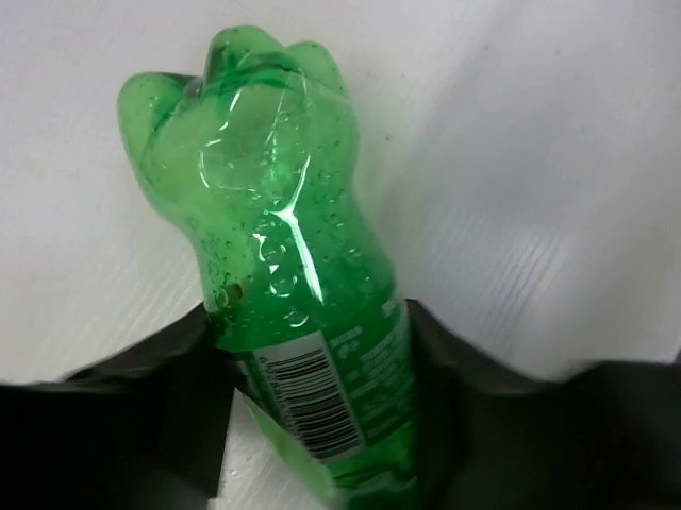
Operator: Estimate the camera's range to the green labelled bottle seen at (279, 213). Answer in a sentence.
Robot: It's 106 millimeters away.
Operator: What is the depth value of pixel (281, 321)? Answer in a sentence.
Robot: It's about 103 millimeters away.
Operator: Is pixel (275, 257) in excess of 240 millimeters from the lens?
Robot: nope
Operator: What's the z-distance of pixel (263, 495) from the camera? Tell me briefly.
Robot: About 94 millimeters.
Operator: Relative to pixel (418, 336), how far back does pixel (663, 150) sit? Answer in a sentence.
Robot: Depth difference is 51 millimeters.
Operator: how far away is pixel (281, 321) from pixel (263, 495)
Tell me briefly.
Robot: ~40 millimeters
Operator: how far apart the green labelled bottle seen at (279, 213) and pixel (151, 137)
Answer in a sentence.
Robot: They're about 40 millimeters apart.
